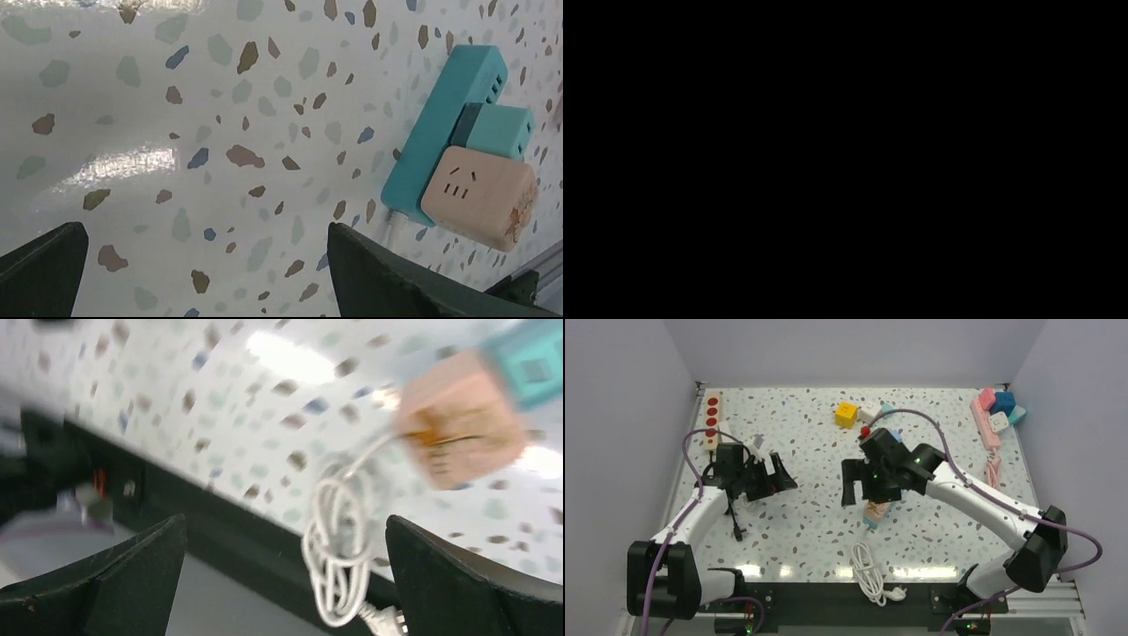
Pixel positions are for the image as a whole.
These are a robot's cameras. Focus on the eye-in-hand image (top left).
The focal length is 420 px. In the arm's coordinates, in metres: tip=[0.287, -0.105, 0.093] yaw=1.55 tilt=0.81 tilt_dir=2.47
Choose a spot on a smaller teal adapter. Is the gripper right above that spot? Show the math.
Smaller teal adapter: at (501, 131)
Going straight down, the gripper lands at: (124, 176)
Gap right in the picture ≈ 0.265 m
Gap up in the picture ≈ 0.010 m
Picture right, in the arm's axes = (cos(yaw), sin(yaw)) = (cos(1.55), sin(1.55)) = (0.021, 1.000)
Picture up, in the arm's axes = (-sin(yaw), cos(yaw)) = (-1.000, 0.021)
Move = gap right × picture right + gap up × picture up = 0.265 × (0.021, 1.000) + 0.010 × (-1.000, 0.021) = (-0.004, 0.265) m
Target = tip + move = (0.287, -0.105) + (-0.004, 0.265) = (0.283, 0.160) m
Distance to move = √((-0.004)² + 0.265²) = 0.265 m
Lined up (within 0.02 m)? 0.265 ≥ 0.02, so no
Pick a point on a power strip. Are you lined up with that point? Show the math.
Power strip: at (439, 131)
Going straight down, the gripper lands at: (124, 176)
Gap right in the picture ≈ 0.257 m
Gap up in the picture ≈ 0.004 m
Picture right, in the arm's axes = (cos(yaw), sin(yaw)) = (cos(1.55), sin(1.55)) = (0.021, 1.000)
Picture up, in the arm's axes = (-sin(yaw), cos(yaw)) = (-1.000, 0.021)
Move = gap right × picture right + gap up × picture up = 0.257 × (0.021, 1.000) + 0.004 × (-1.000, 0.021) = (0.001, 0.257) m
Target = tip + move = (0.287, -0.105) + (0.001, 0.257) = (0.288, 0.152) m
Distance to move = √(0.001² + 0.257²) = 0.257 m
Lined up (within 0.02 m)? 0.257 ≥ 0.02, so no
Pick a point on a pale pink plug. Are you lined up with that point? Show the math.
Pale pink plug: at (475, 199)
Going straight down, the gripper lands at: (124, 176)
Gap right in the picture ≈ 0.229 m
Gap up in the picture ≈ -0.034 m
Picture right, in the arm's axes = (cos(yaw), sin(yaw)) = (cos(1.55), sin(1.55)) = (0.021, 1.000)
Picture up, in the arm's axes = (-sin(yaw), cos(yaw)) = (-1.000, 0.021)
Move = gap right × picture right + gap up × picture up = 0.229 × (0.021, 1.000) + (-0.034) × (-1.000, 0.021) = (0.039, 0.228) m
Target = tip + move = (0.287, -0.105) + (0.039, 0.228) = (0.326, 0.123) m
Distance to move = √(0.039² + 0.228²) = 0.231 m
Lined up (within 0.02 m)? 0.231 ≥ 0.02, so no
